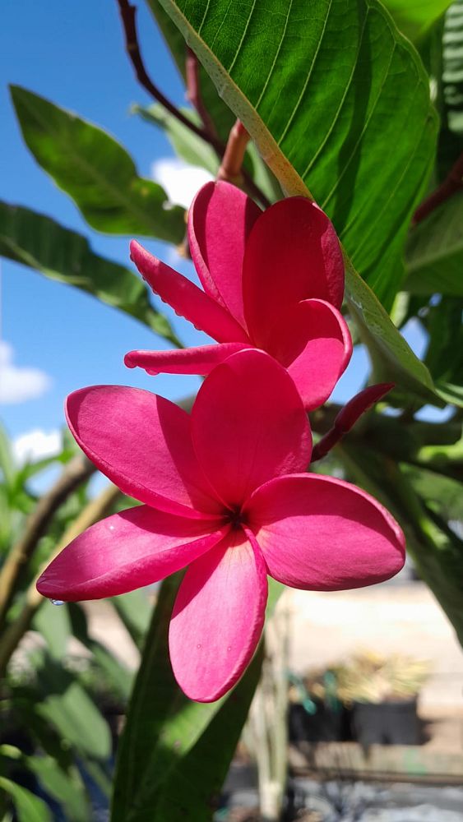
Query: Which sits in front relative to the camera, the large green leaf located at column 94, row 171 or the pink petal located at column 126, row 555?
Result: the pink petal
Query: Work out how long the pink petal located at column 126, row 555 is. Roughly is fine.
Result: 2 inches
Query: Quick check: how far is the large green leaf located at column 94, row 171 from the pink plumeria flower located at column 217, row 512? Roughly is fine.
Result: 10 inches
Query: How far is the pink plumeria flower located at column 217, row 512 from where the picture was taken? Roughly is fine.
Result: 10 inches
